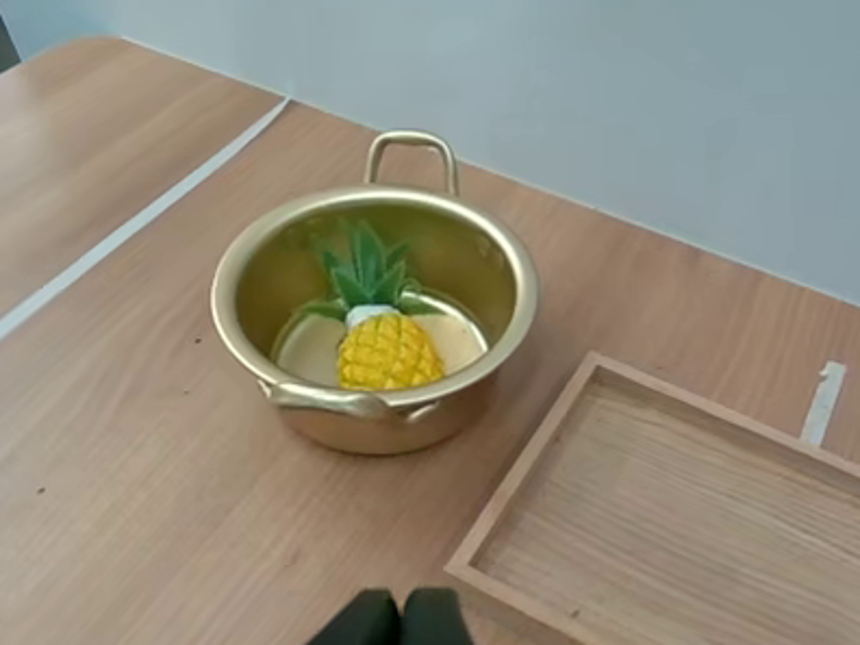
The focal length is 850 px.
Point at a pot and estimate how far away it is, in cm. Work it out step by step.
Position in the image: (478, 276)
Endpoints: (301, 198), (469, 421)
Span in the image = √((469 − 301)² + (421 − 198)²) = 279 px
Physical span ≈ 16.0 cm
Depth = focal length × physical span / span in the image = 850 × 16.0 / 279 = 48.7 cm
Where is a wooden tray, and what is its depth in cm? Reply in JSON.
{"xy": [854, 630], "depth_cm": 39.0}
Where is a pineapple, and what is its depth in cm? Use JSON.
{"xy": [387, 352], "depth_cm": 42.6}
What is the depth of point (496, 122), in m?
0.584
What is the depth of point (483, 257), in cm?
47.5
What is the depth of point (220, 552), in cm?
40.8
